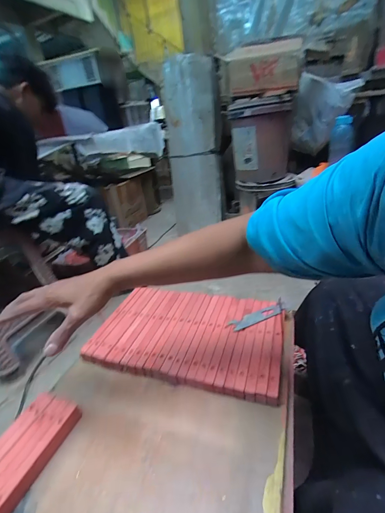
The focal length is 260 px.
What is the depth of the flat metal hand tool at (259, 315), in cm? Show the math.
Edge pixels: (232, 328), (282, 304)
Real size parallel to the image plane ≈ 11.3 cm
Size in the image = √((282 − 232)² + (328 − 304)²) = 55 px
Depth = focal length × real size ÷ size in the image = 260 × 11.3 ÷ 55 = 53.4 cm
